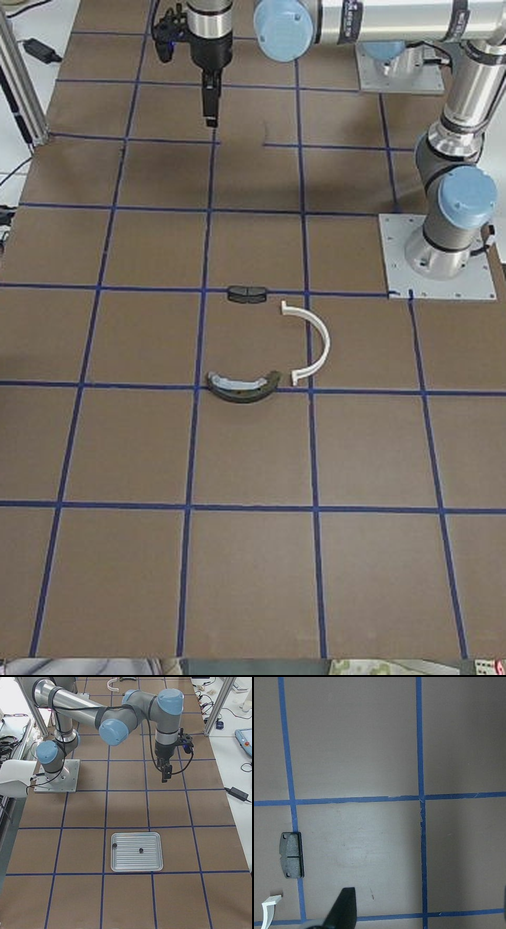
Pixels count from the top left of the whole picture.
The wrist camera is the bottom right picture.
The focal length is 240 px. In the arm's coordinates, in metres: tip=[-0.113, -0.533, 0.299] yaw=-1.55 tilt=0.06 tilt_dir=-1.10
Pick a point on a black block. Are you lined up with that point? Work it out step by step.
Black block: at (292, 854)
Where the gripper would land: (409, 820)
Gap right in the image ~ -0.220 m
Gap up in the image ~ -0.058 m
Image right, in the arm's axes = (cos(yaw), sin(yaw)) = (cos(-1.55), sin(-1.55)) = (0.021, -1.000)
Image up, in the arm's axes = (-sin(yaw), cos(yaw)) = (1.000, 0.021)
Move = gap right * image right + gap up * image up = -0.220 * (0.021, -1.000) + (-0.058) * (1.000, 0.021) = (-0.063, 0.219) m
New position = tip + move = (-0.113, -0.533) + (-0.063, 0.219) = (-0.176, -0.314) m
Distance to move = sqrt((-0.063)**2 + 0.219**2) = 0.228 m
Lined up (within 0.02 m)? 0.228 >= 0.02, so no
